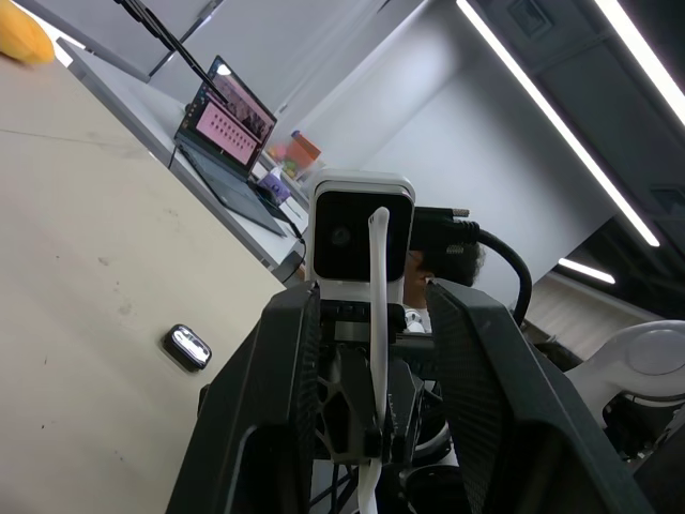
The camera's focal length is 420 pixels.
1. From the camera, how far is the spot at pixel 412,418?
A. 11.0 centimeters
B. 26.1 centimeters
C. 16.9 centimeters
A. 11.0 centimeters
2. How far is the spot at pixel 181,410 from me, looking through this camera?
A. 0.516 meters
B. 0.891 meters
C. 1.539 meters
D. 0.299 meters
D. 0.299 meters
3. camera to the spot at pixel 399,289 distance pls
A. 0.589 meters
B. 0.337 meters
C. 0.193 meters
C. 0.193 meters
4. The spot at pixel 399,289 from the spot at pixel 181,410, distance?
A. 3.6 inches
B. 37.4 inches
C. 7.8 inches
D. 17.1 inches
C. 7.8 inches
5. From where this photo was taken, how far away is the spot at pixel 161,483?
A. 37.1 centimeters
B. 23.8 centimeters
B. 23.8 centimeters
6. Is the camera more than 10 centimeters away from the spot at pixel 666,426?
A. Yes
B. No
A. Yes
